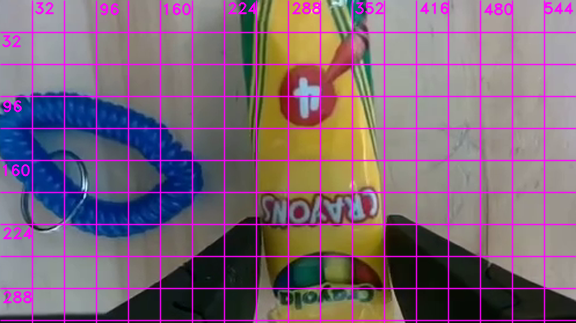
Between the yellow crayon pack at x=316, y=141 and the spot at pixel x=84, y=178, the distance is 3 inches.
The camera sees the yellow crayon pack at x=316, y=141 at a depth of 4 inches.
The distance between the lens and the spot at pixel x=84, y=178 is 5 inches.
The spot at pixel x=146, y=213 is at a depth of 4 inches.
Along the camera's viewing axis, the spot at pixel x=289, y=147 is 4 inches out.
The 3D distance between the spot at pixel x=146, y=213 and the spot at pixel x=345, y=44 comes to 3 inches.
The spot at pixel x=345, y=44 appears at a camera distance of 4 inches.
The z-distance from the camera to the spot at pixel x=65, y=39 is 5 inches.
